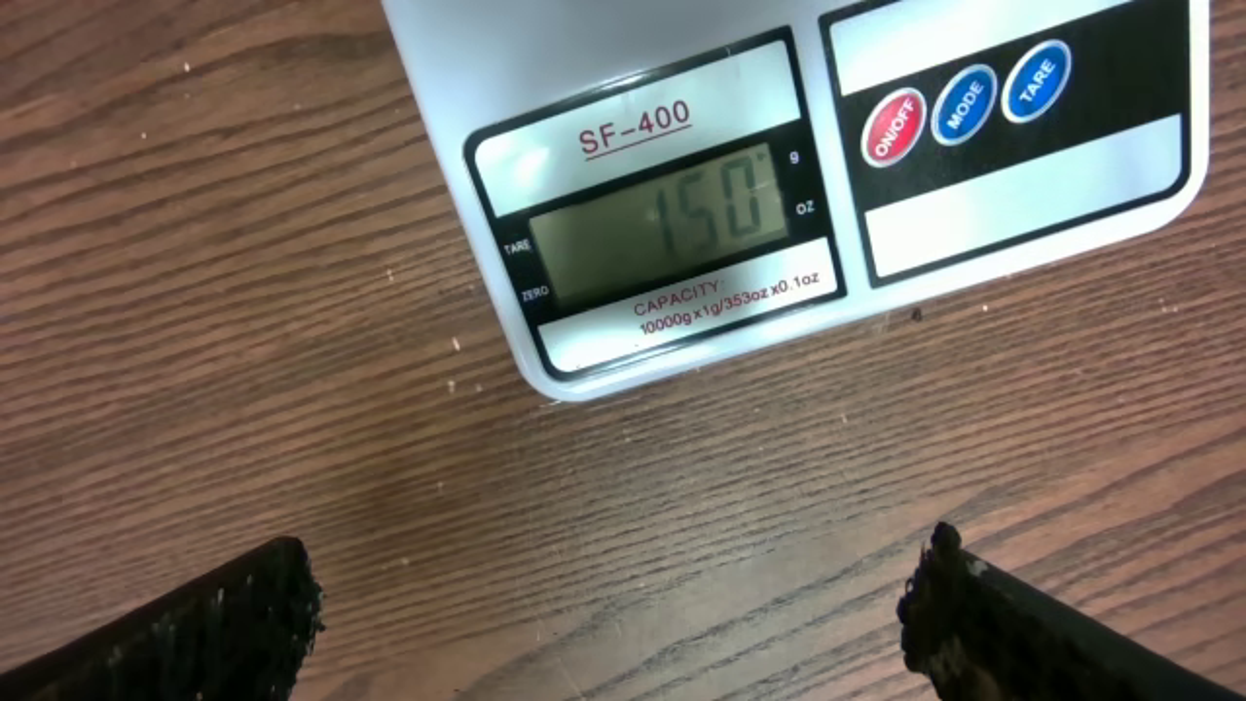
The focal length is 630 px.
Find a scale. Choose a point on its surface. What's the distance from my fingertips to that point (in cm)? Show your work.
Where the fingertips would meet: pixel (620, 576), depth ≈ 9.5 cm
Scale: pixel (746, 168), depth ≈ 12.9 cm
Forward = object depth − fingertip depth = 12.9 − 9.5 = 3.4 cm
Right of the fingertips ≈ 2.6 cm
Down from the fingertips ≈ -7.1 cm
Distance = √(forward² + right² + down²) = √(3.4² + 2.6² + (-7.1)²) = 8.3 cm
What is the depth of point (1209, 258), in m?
0.15
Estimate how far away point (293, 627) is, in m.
0.09
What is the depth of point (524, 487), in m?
0.16
